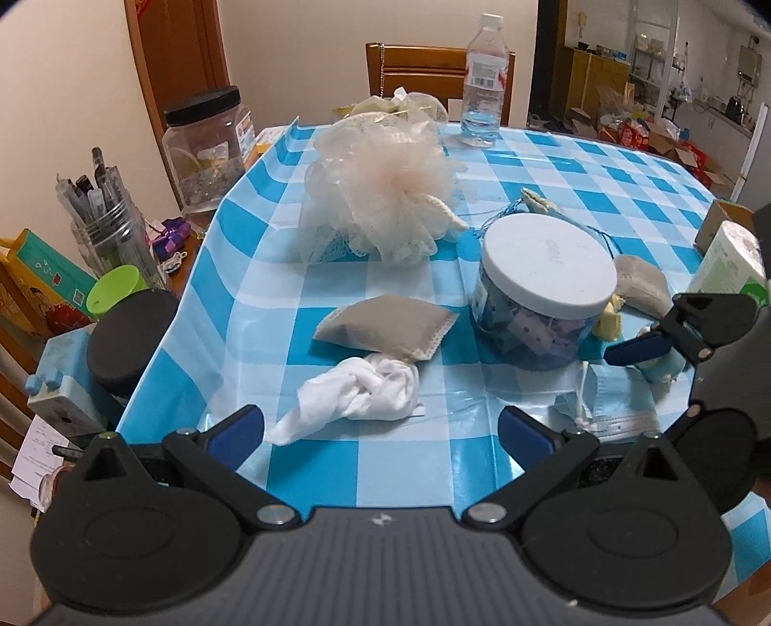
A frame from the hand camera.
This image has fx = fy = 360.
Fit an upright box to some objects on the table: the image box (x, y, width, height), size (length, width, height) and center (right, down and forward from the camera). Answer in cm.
- white-lidded plastic jar: [471, 213, 146, 158]; [9.3, 9.0, 7.1]; [11.2, -1.5, 24.7] cm
- white crumpled cloth: [264, 353, 161, 92]; [9.3, 4.1, 5.1]; [-2.5, 5.1, 20.4] cm
- gray packet: [313, 294, 145, 68]; [8.5, 5.4, 3.0]; [0.0, 1.0, 25.4] cm

